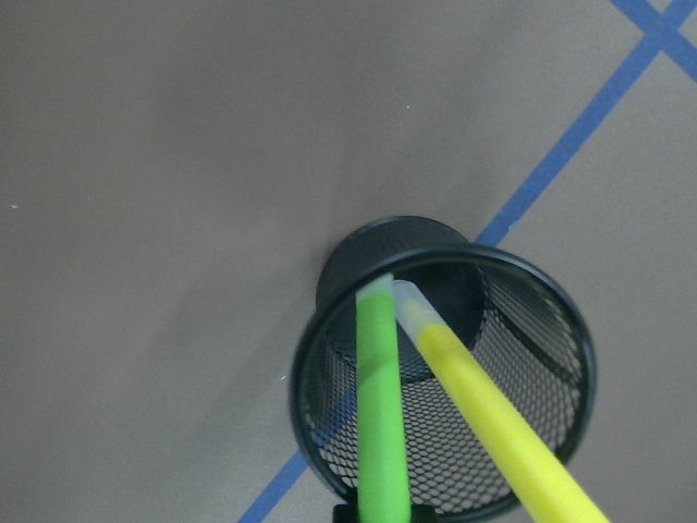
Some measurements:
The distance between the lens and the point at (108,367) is 0.25 m.
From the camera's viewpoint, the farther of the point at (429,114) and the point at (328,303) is the point at (429,114).
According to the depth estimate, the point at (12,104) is 0.22 m from the camera.
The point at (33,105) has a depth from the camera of 0.22 m.
